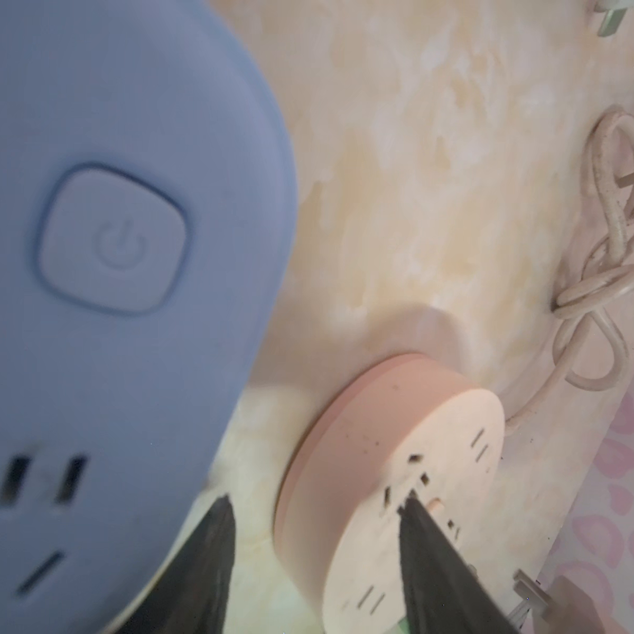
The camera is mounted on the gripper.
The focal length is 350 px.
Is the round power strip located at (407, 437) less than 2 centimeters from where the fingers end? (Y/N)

N

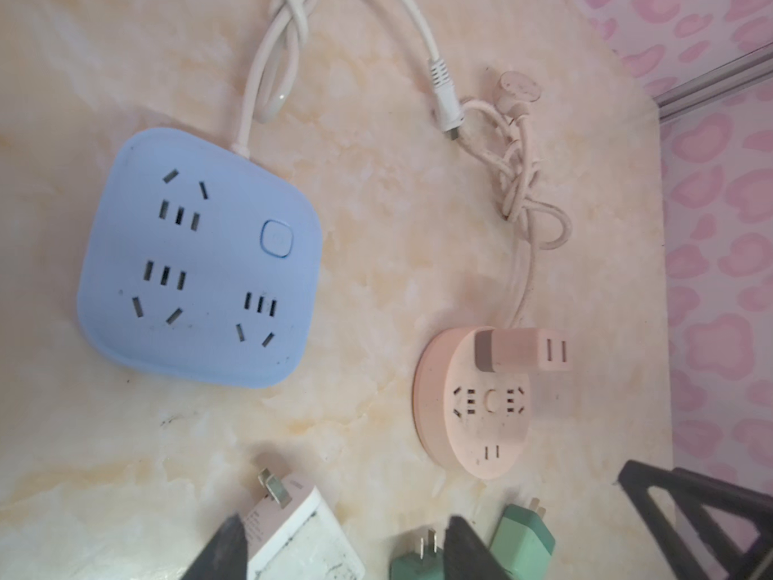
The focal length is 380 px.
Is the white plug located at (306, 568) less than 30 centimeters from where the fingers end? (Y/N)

Y

